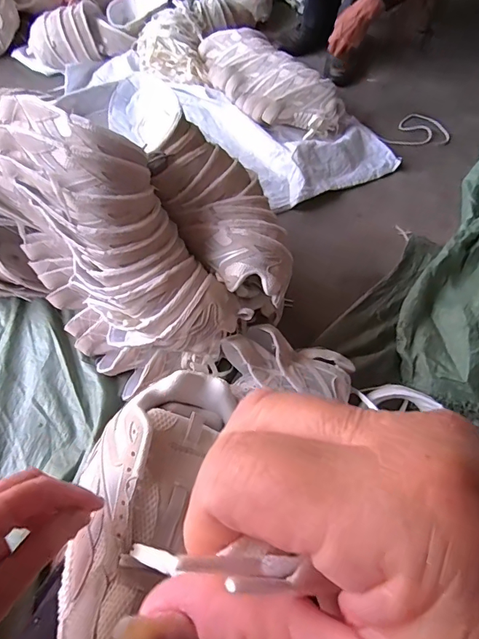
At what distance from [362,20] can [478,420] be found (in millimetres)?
1054

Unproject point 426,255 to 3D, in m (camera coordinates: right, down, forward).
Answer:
(0.437, -0.151, 1.005)

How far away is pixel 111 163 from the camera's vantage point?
56.3cm

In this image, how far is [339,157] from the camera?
116.9 cm

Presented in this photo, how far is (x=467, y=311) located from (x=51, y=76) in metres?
1.424

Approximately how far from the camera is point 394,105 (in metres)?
1.308

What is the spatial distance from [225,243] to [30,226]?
0.360 metres

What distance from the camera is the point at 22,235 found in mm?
780

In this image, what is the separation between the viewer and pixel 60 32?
1354 mm

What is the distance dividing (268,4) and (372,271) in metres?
1.164

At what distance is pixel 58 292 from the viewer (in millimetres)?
815

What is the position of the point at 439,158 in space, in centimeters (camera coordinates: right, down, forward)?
(56.5, -45.6, 121.4)

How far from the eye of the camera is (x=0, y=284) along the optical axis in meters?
0.839

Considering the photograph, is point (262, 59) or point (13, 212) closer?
point (13, 212)

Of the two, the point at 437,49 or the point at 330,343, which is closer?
the point at 330,343

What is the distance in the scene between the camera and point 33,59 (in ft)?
4.562

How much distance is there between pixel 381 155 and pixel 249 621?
4.194 feet

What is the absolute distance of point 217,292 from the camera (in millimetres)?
667

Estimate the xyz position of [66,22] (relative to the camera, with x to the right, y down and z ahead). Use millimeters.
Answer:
(-547, -941, 1358)

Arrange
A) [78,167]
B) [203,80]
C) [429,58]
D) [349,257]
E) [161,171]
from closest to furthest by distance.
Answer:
1. [78,167]
2. [161,171]
3. [349,257]
4. [203,80]
5. [429,58]

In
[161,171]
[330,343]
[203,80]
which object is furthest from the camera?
[203,80]

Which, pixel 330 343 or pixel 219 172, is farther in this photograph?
pixel 330 343

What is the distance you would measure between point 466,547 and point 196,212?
0.675m
